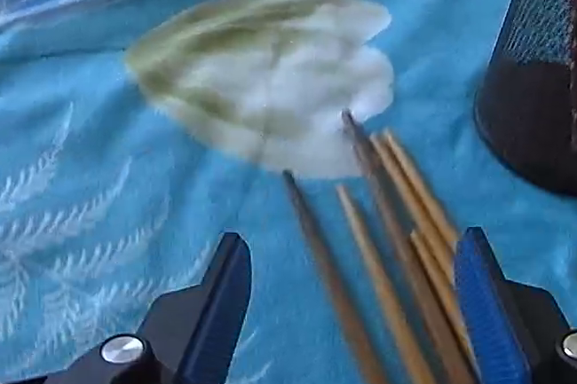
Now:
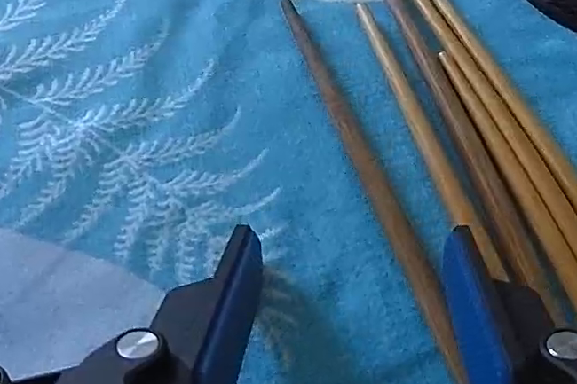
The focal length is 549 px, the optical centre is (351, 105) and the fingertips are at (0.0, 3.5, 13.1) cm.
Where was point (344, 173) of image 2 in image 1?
[325, 347]
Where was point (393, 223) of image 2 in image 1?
[370, 381]
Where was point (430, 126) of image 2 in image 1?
[399, 304]
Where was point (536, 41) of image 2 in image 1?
[504, 205]
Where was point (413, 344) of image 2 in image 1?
out of view
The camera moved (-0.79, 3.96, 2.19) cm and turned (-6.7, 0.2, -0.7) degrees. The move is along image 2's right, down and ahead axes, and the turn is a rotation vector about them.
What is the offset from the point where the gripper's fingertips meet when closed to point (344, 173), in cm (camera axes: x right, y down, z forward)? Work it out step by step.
Match in image 1: (325, 347)
Lens distortion: too large to triangulate
Estimated depth ≈ 14.8 cm
Right of the camera = (x - centre x) × depth / focal length = (344 - 351) × 14.8 / 549 = -0.2 cm
Down from the camera = (y - centre y) × depth / focal length = (173 - 105) × 14.8 / 549 = 1.8 cm
Offset = (right, down, depth) - fingertips = (-0.2, 1.8, 14.8) - (0.0, 3.5, 13.1) = (-0.2, -1.7, 1.7) cm
Would the fingertips close on that exact spot? no
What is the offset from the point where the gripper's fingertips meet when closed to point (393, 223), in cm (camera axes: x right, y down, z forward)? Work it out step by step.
Match in image 1: (370, 381)
Lens distortion: too large to triangulate
Estimated depth ≈ 13.7 cm
Right of the camera = (x - centre x) × depth / focal length = (393 - 351) × 13.7 / 549 = 1.0 cm
Down from the camera = (y - centre y) × depth / focal length = (223 - 105) × 13.7 / 549 = 2.9 cm
Offset = (right, down, depth) - fingertips = (1.0, 2.9, 13.7) - (0.0, 3.5, 13.1) = (1.0, -0.6, 0.6) cm
Would the fingertips close on that exact spot? maybe
